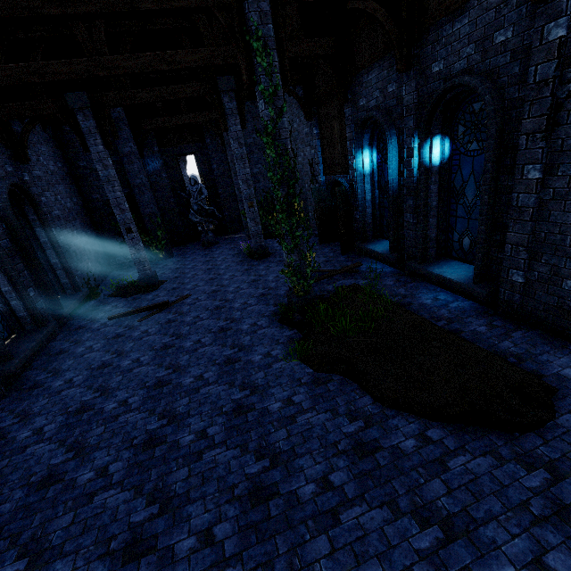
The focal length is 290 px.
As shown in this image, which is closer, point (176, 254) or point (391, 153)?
point (391, 153)

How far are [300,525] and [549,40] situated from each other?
7477 mm

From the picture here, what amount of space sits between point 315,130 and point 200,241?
10717 millimetres

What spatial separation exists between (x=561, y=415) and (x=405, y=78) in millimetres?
7504

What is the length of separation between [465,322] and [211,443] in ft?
18.3

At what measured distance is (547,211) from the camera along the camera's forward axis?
4918mm

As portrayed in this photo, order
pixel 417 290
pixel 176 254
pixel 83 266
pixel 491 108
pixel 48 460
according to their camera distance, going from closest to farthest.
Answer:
pixel 48 460 < pixel 491 108 < pixel 417 290 < pixel 83 266 < pixel 176 254

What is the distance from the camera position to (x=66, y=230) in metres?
11.8

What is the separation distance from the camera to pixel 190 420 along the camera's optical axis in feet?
16.3

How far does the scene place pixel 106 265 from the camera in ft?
49.8

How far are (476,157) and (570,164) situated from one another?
2.05 meters

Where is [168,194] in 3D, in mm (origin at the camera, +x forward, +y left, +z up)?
(17891, 7352, 5675)

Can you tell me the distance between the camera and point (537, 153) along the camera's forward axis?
4770 mm

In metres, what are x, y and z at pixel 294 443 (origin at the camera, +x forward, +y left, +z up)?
(4.21, -0.14, -2.33)

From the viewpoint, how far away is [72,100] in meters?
9.42

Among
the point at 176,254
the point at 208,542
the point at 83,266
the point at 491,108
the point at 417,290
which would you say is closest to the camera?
the point at 208,542

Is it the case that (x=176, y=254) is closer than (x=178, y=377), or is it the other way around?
(x=178, y=377)

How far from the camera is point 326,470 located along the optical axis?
3.77 metres

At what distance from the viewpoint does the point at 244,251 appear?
14.3m

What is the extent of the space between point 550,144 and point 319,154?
9060 millimetres

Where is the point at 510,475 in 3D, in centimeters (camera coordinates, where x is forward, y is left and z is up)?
(335, -264, -223)

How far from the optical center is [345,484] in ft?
11.7

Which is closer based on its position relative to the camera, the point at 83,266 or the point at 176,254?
the point at 83,266
